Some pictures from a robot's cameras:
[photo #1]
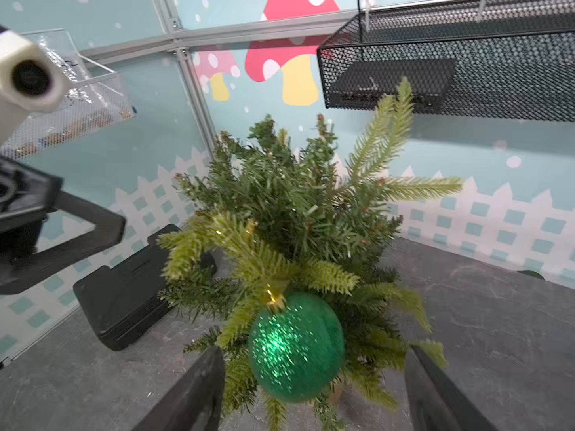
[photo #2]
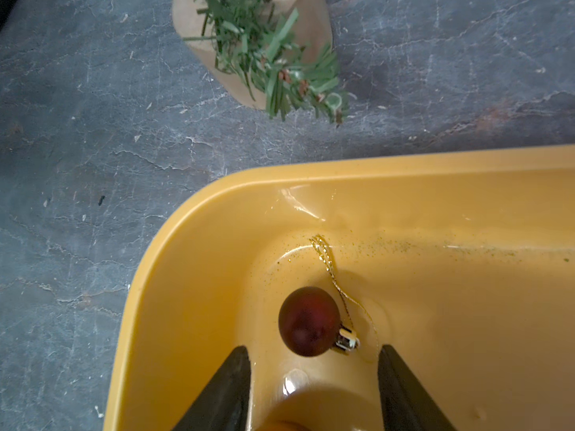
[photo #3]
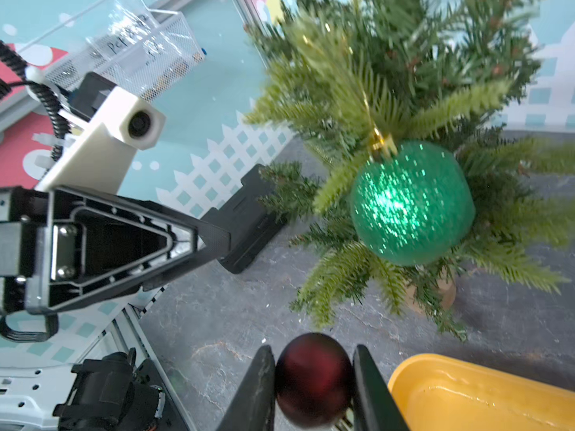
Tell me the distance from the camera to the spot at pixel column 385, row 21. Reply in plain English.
Roughly 0.137 metres.

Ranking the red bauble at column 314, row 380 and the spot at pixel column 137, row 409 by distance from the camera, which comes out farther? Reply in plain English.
The spot at pixel column 137, row 409 is the more distant one.

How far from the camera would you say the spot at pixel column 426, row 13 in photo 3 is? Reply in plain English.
Looks like 0.134 metres.

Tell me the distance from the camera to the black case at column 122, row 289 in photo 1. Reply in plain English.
0.579 metres.

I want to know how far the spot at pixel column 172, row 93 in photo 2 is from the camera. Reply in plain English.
0.207 metres.

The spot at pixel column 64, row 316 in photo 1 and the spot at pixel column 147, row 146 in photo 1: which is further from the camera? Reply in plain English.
The spot at pixel column 147, row 146 in photo 1 is the more distant one.

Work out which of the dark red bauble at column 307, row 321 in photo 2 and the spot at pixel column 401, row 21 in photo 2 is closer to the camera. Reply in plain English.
The dark red bauble at column 307, row 321 in photo 2, it seems.

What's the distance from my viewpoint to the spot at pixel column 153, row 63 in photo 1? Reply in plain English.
About 0.745 metres.

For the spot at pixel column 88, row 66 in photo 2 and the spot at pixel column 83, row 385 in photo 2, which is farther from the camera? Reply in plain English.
The spot at pixel column 88, row 66 in photo 2 is deeper.

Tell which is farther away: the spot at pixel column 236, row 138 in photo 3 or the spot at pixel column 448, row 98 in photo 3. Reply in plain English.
The spot at pixel column 236, row 138 in photo 3 is the more distant one.

